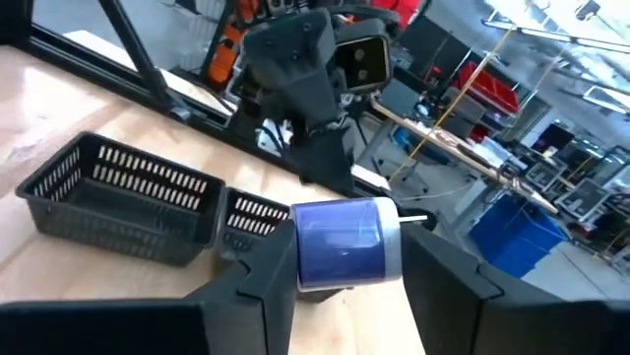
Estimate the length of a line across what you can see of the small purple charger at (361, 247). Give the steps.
True size ≈ 2.4 cm
Opposite edges: (357, 198), (365, 283)
Size in pixels = √((365 - 357)² + (283 - 198)²) = 85 px
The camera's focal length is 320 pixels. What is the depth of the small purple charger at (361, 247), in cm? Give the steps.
Distance = focal length · true size / size in pixels = 320 · 2.4 / 85 = 9.0 cm
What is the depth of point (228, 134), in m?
0.541
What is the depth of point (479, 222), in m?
3.038
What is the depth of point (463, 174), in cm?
437.0
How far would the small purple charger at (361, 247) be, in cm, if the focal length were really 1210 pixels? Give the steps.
Distance = focal length · true size / size in pixels = 1210 · 2.4 / 85 = 34.2 cm
